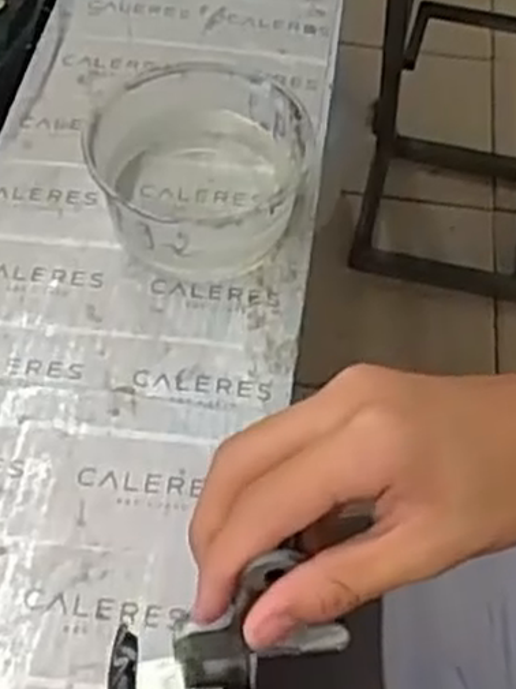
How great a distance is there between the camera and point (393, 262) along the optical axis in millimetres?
1556

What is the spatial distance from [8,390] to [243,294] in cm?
13.0

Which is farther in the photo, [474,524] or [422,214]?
[422,214]

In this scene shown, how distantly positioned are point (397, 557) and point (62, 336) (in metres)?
0.248

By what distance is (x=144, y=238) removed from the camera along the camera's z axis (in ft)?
1.660

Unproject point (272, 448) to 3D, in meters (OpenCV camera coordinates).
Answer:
(0.005, 0.034, 0.326)

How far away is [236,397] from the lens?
0.491 m

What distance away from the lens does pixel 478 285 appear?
1546mm

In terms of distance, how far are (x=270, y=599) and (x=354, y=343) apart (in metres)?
1.235

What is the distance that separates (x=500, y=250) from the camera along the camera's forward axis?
5.105 feet

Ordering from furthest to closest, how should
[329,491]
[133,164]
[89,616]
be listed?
[133,164]
[89,616]
[329,491]

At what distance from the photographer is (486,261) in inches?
61.04

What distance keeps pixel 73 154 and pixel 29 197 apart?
3.7cm

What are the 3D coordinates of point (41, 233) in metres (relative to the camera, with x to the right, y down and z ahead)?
(-0.120, -0.061, 0.540)

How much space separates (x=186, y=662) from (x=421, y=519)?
0.323 ft

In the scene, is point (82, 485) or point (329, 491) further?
point (82, 485)

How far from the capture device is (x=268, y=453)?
326 mm

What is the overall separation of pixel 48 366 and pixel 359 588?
0.776ft

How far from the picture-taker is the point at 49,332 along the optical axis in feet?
1.657

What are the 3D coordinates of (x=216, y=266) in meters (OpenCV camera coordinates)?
(-0.022, -0.042, 0.519)

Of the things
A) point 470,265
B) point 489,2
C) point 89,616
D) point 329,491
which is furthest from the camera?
point 470,265

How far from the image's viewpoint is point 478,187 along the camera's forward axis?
5.411ft

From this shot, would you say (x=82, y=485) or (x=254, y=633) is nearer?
(x=254, y=633)
